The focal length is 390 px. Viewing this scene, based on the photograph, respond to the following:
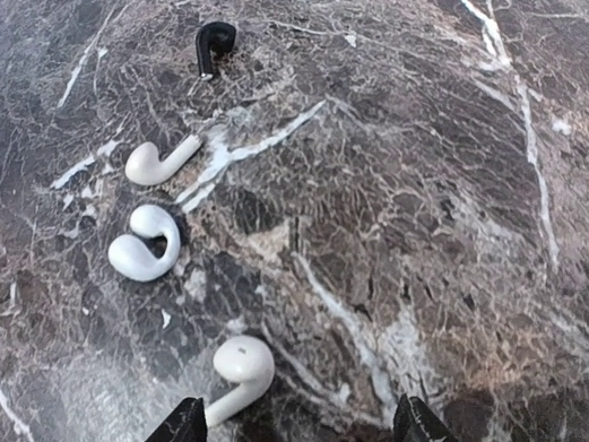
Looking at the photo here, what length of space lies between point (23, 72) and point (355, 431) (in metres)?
0.280

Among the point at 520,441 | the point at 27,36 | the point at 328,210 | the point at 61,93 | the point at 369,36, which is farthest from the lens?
the point at 27,36

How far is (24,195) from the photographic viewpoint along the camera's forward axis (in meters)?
0.159

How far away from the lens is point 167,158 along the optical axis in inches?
5.61

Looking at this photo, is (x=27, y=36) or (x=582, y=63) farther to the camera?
(x=27, y=36)

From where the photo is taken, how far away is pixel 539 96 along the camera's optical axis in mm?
136

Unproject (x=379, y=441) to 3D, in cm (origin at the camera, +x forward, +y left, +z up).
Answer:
(9.8, -2.4, -6.4)

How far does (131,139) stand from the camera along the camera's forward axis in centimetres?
15.9

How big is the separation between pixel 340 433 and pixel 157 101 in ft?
0.505

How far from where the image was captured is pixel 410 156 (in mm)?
134

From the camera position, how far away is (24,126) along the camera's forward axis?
0.181 metres

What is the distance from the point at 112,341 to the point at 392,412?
9.6 cm

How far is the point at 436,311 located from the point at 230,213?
0.253ft

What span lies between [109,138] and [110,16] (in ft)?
0.370

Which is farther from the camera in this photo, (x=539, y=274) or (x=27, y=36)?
(x=27, y=36)

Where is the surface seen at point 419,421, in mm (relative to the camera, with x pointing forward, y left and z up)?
(77, -28, -45)

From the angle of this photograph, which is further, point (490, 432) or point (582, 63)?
point (582, 63)

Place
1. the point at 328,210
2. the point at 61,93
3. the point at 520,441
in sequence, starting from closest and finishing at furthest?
the point at 520,441
the point at 328,210
the point at 61,93

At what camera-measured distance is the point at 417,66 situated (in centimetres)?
15.1

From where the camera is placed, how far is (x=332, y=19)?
0.171m

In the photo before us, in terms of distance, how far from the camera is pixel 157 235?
5.14 inches

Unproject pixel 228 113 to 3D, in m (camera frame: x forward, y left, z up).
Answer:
(0.155, 0.027, 0.044)

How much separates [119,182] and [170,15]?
11.3cm
